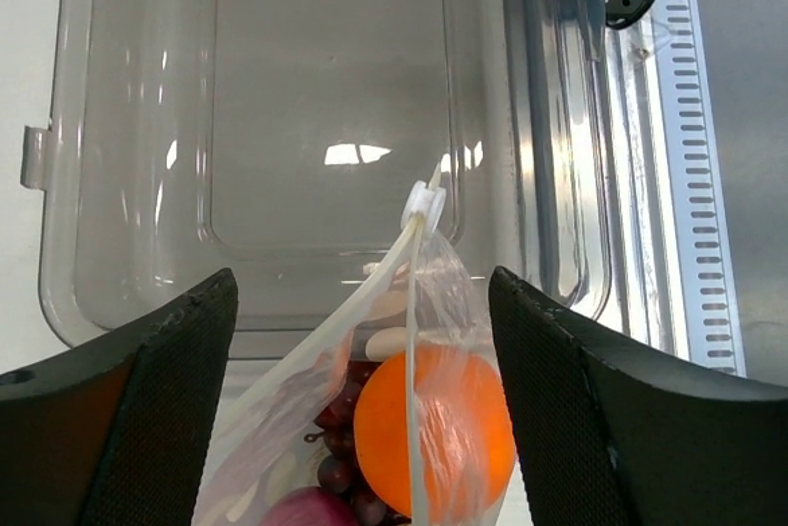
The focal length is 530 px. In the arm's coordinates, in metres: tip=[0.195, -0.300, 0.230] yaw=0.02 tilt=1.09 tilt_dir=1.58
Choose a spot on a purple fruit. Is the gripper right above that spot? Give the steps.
Purple fruit: at (318, 514)
Going straight down, the gripper lands at: (357, 309)
Error right in the image: about -0.021 m
Error up in the image: about -0.105 m
Image right, in the arm's axes = (cos(yaw), sin(yaw)) = (cos(0.02), sin(0.02)) = (1.000, 0.020)
Image up, in the arm's axes = (-sin(yaw), cos(yaw)) = (-0.020, 1.000)
Move = error right * image right + error up * image up = -0.021 * (1.000, 0.020) + (-0.105) * (-0.020, 1.000) = (-0.019, -0.105) m
New position = tip + move = (0.195, -0.300) + (-0.019, -0.105) = (0.176, -0.405) m
Distance to move = sqrt((-0.019)^2 + (-0.105)^2) = 0.107 m
Lined up (within 0.02 m)? 0.107 >= 0.02, so no
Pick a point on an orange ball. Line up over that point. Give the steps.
Orange ball: at (433, 429)
Going straight down, the gripper lands at: (357, 309)
Error right in the image: about 0.031 m
Error up in the image: about -0.055 m
Image right, in the arm's axes = (cos(yaw), sin(yaw)) = (cos(0.02), sin(0.02)) = (1.000, 0.020)
Image up, in the arm's axes = (-sin(yaw), cos(yaw)) = (-0.020, 1.000)
Move = error right * image right + error up * image up = 0.031 * (1.000, 0.020) + (-0.055) * (-0.020, 1.000) = (0.032, -0.054) m
New position = tip + move = (0.195, -0.300) + (0.032, -0.054) = (0.227, -0.354) m
Distance to move = sqrt(0.032^2 + (-0.054)^2) = 0.063 m
Lined up before moving (within 0.02 m)? 0.063 >= 0.02, so no
